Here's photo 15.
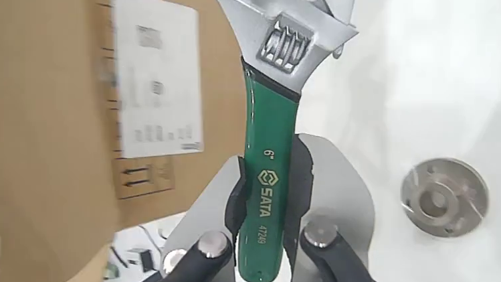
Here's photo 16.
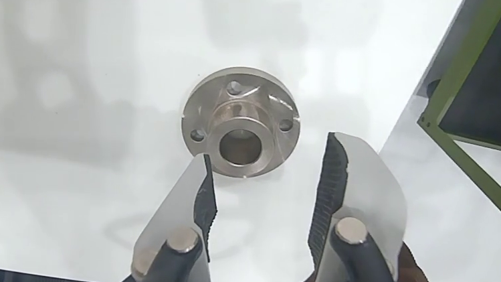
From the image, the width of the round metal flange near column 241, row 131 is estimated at 5.5 cm.
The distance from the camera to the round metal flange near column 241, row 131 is 14.5 cm.
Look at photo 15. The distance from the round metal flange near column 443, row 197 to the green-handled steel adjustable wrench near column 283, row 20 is 16.3 cm.
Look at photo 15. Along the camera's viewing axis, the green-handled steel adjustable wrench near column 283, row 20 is 10.4 cm out.
